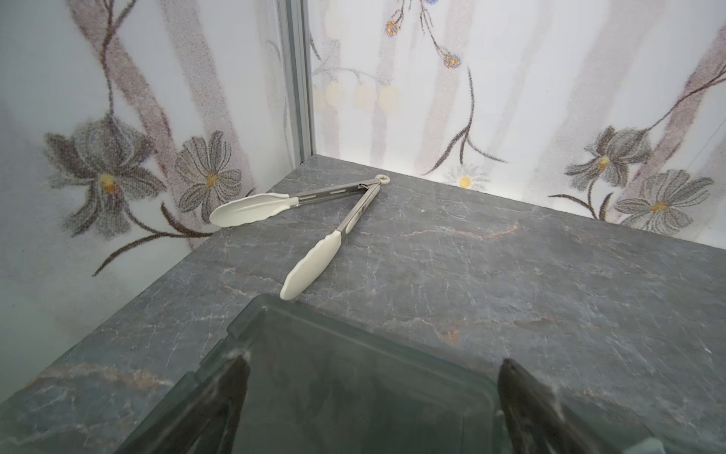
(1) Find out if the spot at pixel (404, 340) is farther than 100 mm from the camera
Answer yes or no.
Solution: Yes
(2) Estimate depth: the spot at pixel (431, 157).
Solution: 462 mm
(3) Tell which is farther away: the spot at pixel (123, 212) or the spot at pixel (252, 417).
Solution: The spot at pixel (123, 212)
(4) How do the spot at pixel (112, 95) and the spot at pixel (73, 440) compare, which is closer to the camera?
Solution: The spot at pixel (73, 440)
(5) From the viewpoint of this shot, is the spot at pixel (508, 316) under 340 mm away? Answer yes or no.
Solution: Yes
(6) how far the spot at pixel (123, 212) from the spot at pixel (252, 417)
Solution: 224 mm
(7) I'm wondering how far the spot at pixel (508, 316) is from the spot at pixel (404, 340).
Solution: 107 mm
